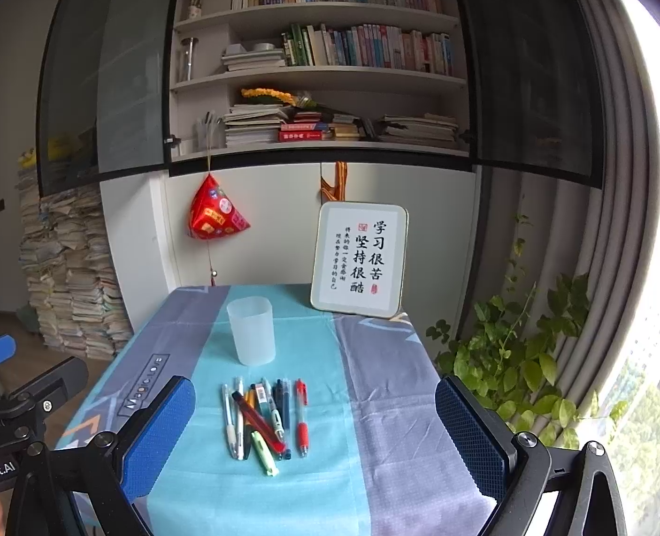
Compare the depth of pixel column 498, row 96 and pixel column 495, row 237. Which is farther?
Pixel column 495, row 237.

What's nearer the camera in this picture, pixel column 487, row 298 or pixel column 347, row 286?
Pixel column 347, row 286.

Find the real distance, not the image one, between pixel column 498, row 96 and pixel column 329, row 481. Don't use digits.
One hundred six centimetres.

